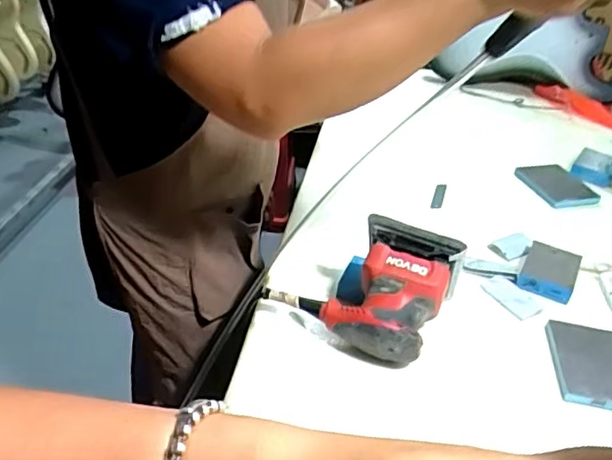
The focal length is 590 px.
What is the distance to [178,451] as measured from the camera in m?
0.204

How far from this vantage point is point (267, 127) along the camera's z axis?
51.0cm

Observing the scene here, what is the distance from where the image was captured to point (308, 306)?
0.674 meters

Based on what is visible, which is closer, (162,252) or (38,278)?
(162,252)

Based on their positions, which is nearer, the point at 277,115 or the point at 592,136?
the point at 277,115

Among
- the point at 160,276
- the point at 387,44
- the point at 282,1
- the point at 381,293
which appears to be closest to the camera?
the point at 387,44

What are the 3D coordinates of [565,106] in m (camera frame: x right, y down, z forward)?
(0.575, -0.273, 1.297)

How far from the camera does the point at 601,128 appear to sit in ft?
4.143

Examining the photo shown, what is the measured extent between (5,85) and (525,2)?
8.667 feet

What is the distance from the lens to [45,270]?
2012 mm

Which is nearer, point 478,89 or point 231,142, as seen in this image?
point 231,142

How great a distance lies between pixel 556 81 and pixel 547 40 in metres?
0.114

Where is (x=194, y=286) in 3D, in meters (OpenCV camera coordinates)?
(-0.152, 0.077, 0.804)

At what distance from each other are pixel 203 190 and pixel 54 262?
1452mm

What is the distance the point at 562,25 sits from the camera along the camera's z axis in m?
1.217

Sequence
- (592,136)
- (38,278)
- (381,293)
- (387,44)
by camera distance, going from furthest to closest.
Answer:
(38,278)
(592,136)
(381,293)
(387,44)

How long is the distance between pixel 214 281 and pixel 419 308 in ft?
1.016

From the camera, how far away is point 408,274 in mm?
629

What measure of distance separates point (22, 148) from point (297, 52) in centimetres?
247.0

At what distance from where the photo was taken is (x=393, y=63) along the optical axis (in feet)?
1.604

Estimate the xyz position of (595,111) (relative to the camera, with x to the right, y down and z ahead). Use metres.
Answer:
(0.642, -0.262, 1.298)

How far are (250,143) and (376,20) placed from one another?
31.1cm

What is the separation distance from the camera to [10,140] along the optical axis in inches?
102.92
